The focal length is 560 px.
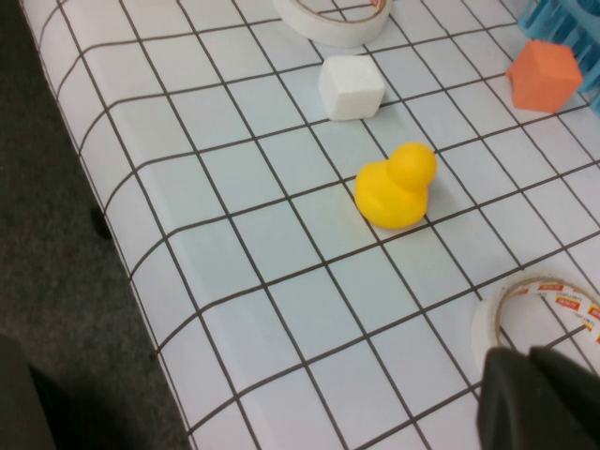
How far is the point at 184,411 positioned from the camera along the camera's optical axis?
1.018 feet

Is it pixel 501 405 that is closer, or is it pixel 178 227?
pixel 501 405

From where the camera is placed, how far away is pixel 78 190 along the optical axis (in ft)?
3.48

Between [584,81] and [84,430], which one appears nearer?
[584,81]

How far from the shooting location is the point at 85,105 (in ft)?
1.26

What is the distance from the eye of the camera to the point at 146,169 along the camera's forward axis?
35.5cm

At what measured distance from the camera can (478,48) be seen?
0.49 m

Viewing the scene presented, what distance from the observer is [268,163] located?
377mm

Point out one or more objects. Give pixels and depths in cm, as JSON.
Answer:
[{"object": "tape roll", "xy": [522, 294], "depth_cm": 35.4}]

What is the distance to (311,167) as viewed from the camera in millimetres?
384

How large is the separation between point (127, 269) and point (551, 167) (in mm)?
319

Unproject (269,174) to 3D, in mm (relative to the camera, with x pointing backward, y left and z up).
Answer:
(-373, 15, 37)

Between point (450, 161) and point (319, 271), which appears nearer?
point (319, 271)

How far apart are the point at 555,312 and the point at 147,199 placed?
26.0 centimetres

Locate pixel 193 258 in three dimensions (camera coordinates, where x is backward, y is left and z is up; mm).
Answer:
(-330, 58, -16)

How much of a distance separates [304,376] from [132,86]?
22.3cm

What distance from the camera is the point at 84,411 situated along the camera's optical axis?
877mm

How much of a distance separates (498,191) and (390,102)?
10.5 cm
